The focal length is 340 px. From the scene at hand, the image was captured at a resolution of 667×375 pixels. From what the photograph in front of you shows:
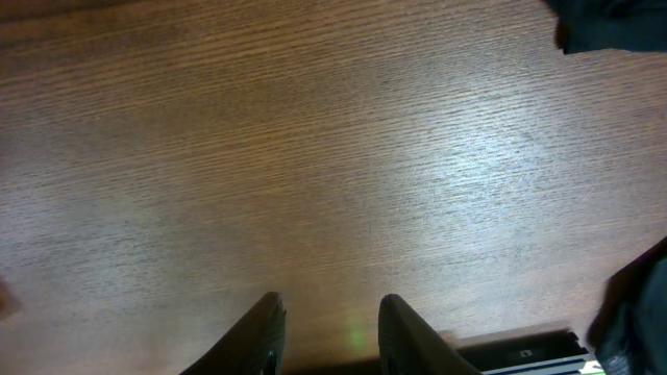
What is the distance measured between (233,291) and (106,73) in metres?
0.159

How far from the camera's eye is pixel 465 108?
0.590 ft

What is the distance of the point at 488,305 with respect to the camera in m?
0.275

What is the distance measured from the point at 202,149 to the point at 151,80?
41 millimetres

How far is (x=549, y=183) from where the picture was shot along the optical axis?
211 millimetres

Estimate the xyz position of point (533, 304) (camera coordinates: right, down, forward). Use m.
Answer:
(0.169, 0.099, 0.279)

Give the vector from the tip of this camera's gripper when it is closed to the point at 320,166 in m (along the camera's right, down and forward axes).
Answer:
(-0.005, -0.046, 0.098)

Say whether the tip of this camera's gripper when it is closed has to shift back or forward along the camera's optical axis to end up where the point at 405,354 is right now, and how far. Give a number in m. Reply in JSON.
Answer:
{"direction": "back", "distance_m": 0.025}

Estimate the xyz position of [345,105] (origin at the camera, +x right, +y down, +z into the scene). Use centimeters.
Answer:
(0.8, -4.1, 17.4)

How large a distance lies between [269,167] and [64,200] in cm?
12.0

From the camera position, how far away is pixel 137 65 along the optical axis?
6.15 inches

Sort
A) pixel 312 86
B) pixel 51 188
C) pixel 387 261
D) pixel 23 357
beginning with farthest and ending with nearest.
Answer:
pixel 23 357 → pixel 387 261 → pixel 51 188 → pixel 312 86

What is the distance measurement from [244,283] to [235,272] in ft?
0.042

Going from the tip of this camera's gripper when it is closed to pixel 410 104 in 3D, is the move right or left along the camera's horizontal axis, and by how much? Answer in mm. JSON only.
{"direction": "right", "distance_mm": 42}

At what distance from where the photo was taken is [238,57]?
15.8cm

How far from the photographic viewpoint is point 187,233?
0.697 feet

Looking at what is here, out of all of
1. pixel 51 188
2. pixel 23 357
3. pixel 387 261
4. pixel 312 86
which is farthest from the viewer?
pixel 23 357

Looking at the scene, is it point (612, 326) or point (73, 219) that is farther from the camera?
point (612, 326)

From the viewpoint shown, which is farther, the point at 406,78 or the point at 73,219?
the point at 73,219

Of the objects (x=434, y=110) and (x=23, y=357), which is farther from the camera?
(x=23, y=357)

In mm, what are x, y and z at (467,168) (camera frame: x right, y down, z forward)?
(81, -11, 201)

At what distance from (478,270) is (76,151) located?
0.879 ft

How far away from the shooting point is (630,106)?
18.6cm

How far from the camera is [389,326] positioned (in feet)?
0.277

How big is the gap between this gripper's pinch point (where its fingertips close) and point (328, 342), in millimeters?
216

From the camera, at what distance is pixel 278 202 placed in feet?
0.671

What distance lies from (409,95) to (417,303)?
171 mm
